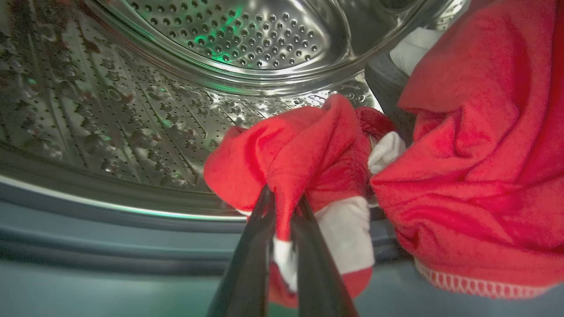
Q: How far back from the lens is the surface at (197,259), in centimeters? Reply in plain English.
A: Along the camera's viewing axis, the surface at (197,259) is 13.7 cm out.
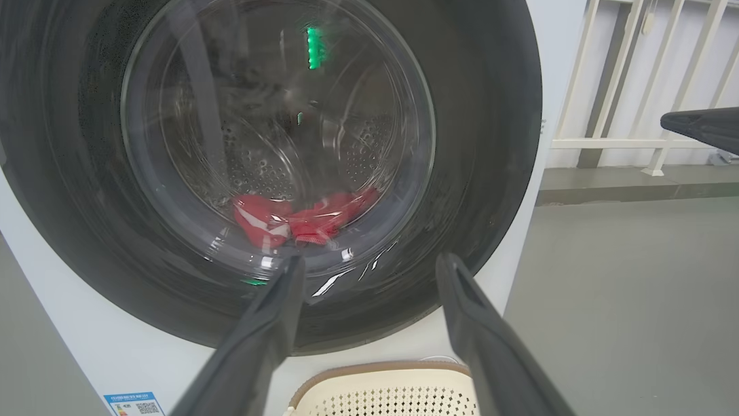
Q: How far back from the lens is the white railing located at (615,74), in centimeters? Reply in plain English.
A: Along the camera's viewing axis, the white railing located at (615,74) is 121.9 cm out.
